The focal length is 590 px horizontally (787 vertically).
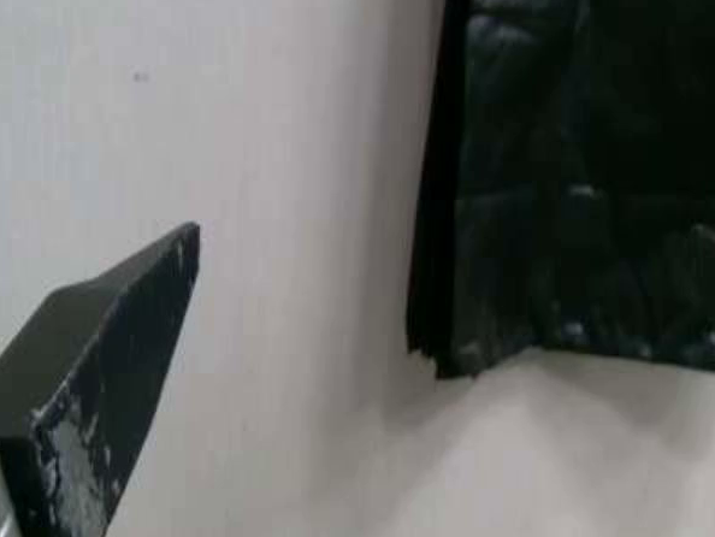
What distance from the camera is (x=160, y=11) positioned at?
0.340 m

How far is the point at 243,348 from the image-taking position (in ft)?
1.265

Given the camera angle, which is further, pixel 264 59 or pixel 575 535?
pixel 575 535

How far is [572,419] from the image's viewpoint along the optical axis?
438 mm

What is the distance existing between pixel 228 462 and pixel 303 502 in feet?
0.185

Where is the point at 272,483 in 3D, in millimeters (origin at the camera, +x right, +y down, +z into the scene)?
(-57, 109, 407)

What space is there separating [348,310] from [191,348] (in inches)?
3.97

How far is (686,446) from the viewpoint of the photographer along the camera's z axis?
461 millimetres

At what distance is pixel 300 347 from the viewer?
1.285 feet

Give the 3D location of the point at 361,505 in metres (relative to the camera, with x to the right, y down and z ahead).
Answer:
(0.004, 0.125, 0.422)

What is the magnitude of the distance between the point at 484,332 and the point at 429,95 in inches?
4.64

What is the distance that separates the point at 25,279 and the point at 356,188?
0.201 meters

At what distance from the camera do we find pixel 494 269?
13.28 inches

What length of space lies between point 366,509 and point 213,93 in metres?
0.237

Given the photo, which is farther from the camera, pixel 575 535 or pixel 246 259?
pixel 575 535

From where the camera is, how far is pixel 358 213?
1.247 feet

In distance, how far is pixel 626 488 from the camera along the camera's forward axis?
18.06 inches

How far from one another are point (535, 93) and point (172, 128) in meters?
0.211

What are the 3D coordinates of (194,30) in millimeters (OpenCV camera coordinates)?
(-95, -104, 344)

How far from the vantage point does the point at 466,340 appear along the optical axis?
0.341m
